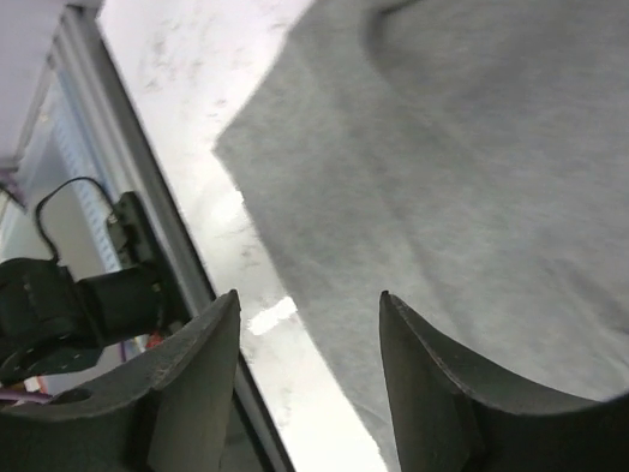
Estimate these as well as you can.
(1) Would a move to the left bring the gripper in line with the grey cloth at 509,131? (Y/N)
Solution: N.
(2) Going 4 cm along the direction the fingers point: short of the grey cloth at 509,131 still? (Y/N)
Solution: Y.
